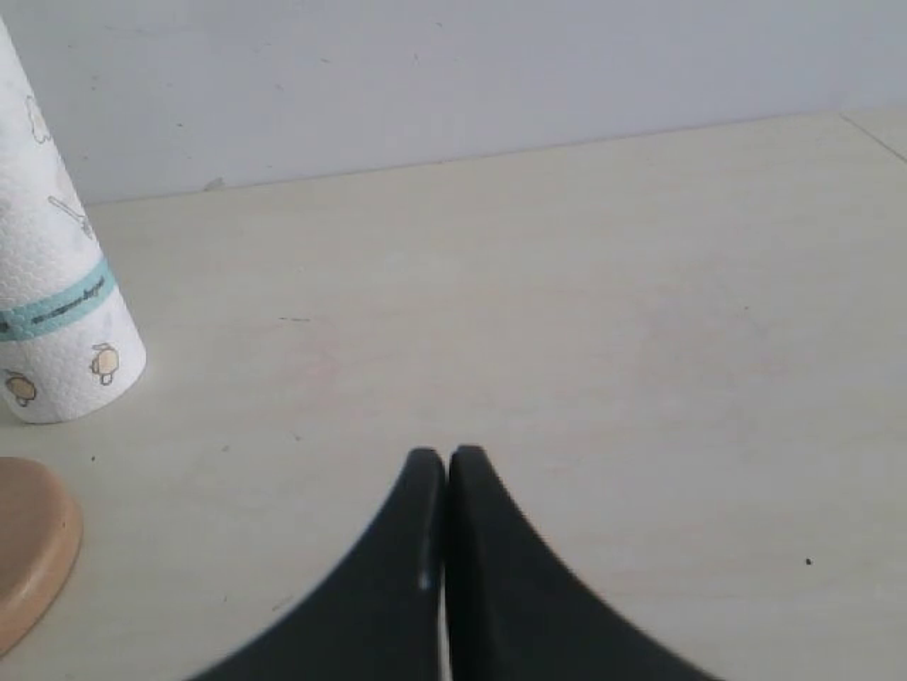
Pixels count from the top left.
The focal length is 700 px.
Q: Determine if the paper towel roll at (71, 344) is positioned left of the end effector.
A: yep
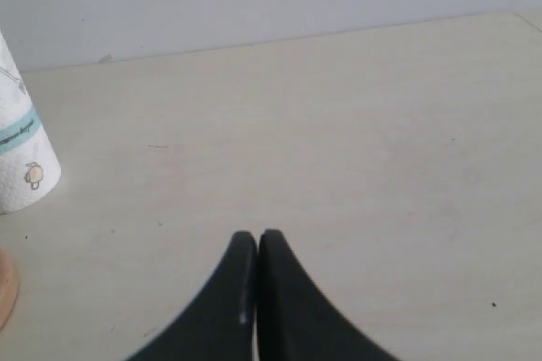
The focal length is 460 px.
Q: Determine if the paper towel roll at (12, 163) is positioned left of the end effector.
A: yep
